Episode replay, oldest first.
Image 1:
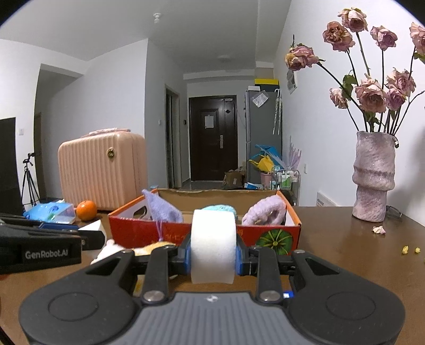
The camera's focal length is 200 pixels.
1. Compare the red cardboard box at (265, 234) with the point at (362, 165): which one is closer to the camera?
The red cardboard box at (265, 234).
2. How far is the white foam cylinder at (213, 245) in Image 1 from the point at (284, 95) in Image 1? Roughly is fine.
About 283 cm.
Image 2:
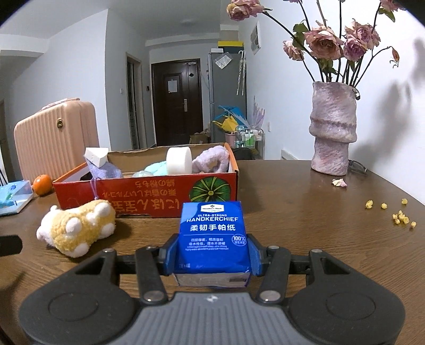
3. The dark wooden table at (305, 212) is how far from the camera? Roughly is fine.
About 30 cm.
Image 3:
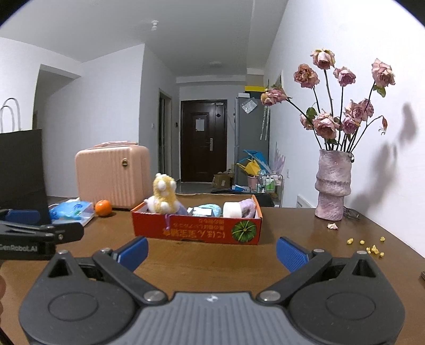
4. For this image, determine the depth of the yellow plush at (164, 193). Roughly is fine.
About 46 cm.
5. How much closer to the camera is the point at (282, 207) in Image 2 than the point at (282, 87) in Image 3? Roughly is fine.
164 cm.
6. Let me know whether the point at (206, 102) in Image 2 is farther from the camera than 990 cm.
No.
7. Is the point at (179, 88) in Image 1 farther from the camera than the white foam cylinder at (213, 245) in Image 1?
Yes.
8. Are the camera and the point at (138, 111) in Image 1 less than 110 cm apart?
No.
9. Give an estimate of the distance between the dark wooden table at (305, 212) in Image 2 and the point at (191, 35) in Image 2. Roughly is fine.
About 479 cm.
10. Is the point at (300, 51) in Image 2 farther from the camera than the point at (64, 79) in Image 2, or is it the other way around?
The point at (64, 79) in Image 2.
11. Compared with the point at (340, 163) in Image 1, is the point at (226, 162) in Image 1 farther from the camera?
Yes.
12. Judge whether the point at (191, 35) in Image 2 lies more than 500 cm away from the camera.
No.
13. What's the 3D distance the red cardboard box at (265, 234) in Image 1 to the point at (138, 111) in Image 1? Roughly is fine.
About 288 cm.
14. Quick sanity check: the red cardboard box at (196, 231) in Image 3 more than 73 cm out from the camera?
No.
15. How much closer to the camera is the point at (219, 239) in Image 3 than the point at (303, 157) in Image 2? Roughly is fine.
62 cm.
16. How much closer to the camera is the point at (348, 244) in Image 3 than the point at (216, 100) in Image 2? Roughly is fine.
232 cm.
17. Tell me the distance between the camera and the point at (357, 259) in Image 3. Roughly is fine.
About 7 cm.
